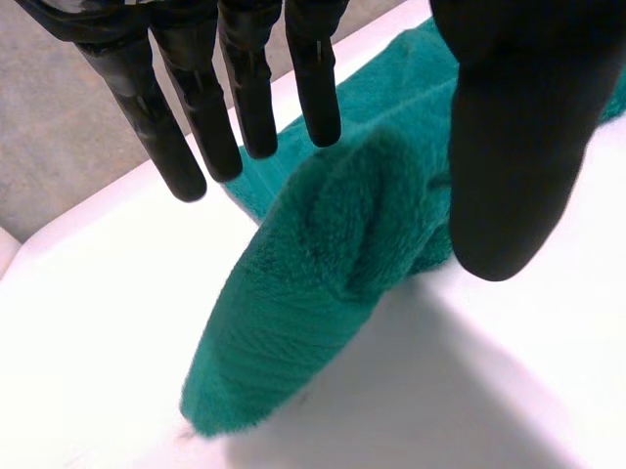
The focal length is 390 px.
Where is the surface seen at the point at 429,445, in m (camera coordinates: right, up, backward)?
(0.038, -0.068, -0.125)

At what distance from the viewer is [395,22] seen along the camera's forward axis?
1.980 feet

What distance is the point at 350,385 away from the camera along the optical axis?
0.498 feet

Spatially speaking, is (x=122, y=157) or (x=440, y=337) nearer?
(x=440, y=337)

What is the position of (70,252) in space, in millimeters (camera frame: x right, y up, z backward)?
(-290, -18, -455)

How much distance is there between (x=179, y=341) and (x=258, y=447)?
0.096 metres

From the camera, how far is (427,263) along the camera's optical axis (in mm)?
179

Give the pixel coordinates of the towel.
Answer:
(332, 284)

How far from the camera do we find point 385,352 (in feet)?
0.513

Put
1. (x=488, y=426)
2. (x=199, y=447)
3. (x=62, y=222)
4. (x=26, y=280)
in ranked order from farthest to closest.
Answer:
1. (x=62, y=222)
2. (x=26, y=280)
3. (x=199, y=447)
4. (x=488, y=426)

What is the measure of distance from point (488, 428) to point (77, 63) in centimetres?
67.8

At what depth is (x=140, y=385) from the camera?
8.27 inches

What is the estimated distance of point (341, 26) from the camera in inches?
26.70

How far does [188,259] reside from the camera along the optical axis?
0.298 m

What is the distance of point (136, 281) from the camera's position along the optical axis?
31.0 cm

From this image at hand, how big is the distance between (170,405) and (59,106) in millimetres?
575

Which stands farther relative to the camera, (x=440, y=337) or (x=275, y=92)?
(x=275, y=92)

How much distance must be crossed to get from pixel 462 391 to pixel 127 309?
0.242m
